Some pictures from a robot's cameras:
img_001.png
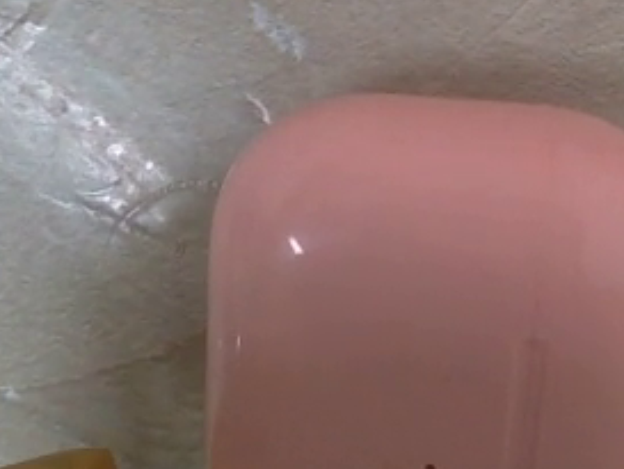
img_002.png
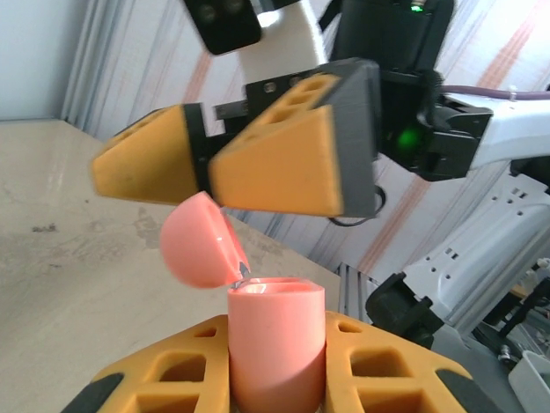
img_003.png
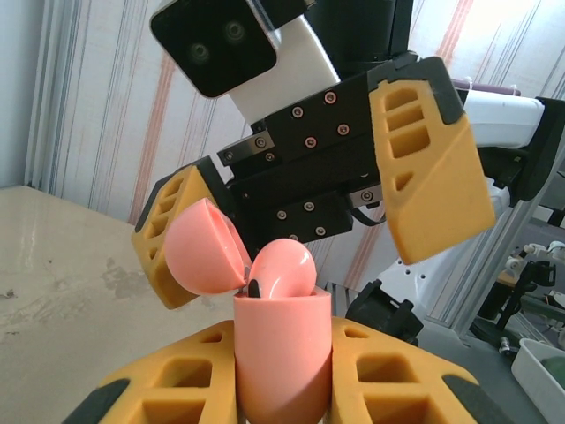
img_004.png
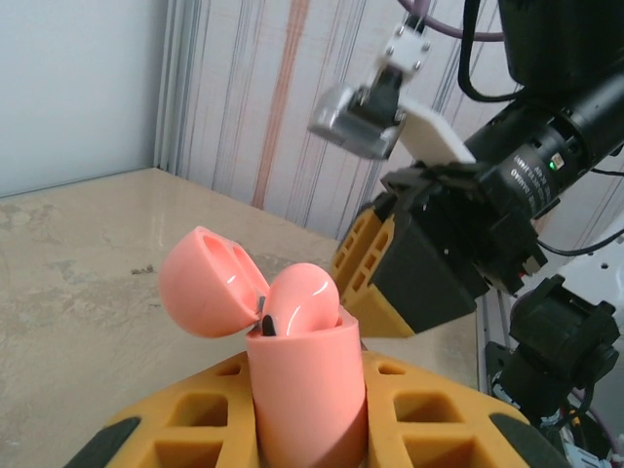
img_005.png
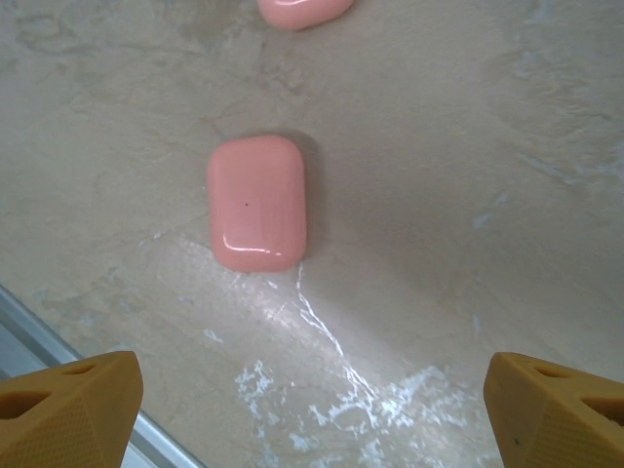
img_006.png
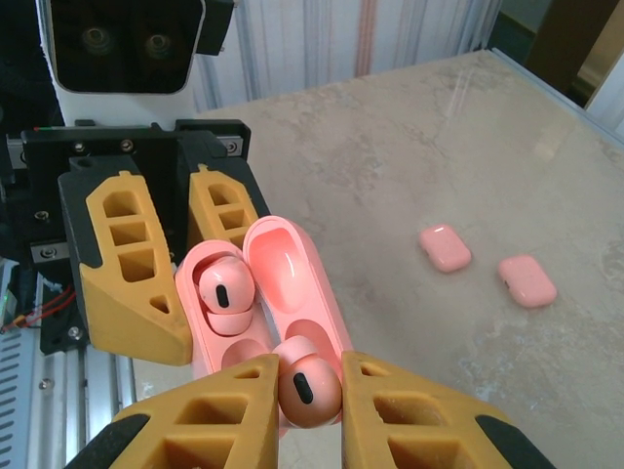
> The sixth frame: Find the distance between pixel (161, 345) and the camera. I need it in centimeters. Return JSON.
{"answer_cm": 11.6}
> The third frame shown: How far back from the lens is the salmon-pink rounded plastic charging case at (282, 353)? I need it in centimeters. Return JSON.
{"answer_cm": 6.7}
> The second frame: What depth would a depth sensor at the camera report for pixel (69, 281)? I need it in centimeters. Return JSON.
{"answer_cm": 39.7}
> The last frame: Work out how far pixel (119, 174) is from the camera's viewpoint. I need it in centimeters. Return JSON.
{"answer_cm": 13.7}
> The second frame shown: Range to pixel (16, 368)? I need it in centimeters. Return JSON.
{"answer_cm": 29.3}
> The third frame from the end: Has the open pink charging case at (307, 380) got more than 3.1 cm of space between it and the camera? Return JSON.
{"answer": true}
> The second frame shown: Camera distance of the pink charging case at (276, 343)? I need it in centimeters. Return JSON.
{"answer_cm": 6.5}
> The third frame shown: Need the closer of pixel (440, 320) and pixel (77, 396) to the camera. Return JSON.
{"answer": "pixel (77, 396)"}
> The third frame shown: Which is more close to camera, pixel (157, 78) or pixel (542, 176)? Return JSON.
{"answer": "pixel (542, 176)"}
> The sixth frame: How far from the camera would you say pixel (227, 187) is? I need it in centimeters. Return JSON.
{"answer_cm": 15.0}
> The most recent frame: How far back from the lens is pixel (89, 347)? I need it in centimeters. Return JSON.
{"answer_cm": 38.5}
